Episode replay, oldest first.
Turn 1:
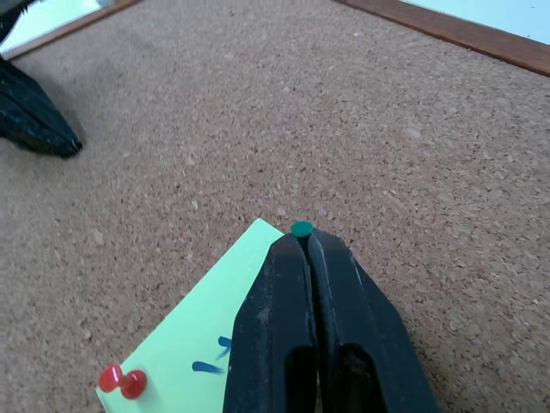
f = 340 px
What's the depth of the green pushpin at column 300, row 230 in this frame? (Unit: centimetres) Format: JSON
{"value_cm": 10}
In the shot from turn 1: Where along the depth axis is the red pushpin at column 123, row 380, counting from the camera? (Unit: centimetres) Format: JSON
{"value_cm": 10}
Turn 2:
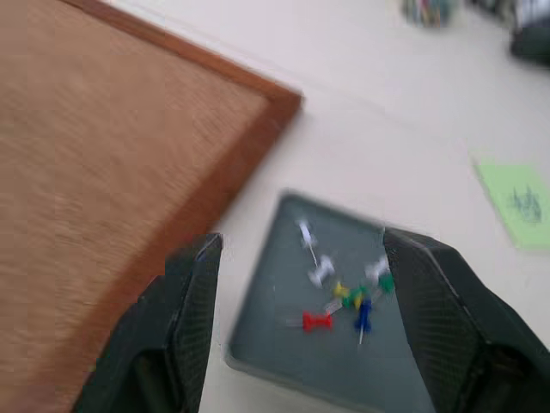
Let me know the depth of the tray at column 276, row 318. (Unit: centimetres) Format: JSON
{"value_cm": 16}
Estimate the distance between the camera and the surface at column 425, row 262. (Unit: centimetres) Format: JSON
{"value_cm": 7}
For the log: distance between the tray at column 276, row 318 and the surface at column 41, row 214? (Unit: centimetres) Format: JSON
{"value_cm": 11}
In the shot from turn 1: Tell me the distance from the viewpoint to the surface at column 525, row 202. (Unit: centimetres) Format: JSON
{"value_cm": 11}
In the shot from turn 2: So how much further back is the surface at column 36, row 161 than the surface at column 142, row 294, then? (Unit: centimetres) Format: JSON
{"value_cm": 9}
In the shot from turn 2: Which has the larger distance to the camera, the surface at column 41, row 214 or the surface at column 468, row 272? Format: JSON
{"value": "surface at column 41, row 214"}
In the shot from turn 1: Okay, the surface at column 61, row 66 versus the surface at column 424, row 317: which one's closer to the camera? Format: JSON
{"value": "surface at column 424, row 317"}
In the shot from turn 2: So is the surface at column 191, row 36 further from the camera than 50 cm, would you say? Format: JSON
{"value": false}
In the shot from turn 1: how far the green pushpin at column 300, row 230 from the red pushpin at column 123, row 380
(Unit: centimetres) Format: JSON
{"value_cm": 7}
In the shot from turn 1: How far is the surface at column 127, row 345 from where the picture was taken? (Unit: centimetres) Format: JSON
{"value_cm": 11}
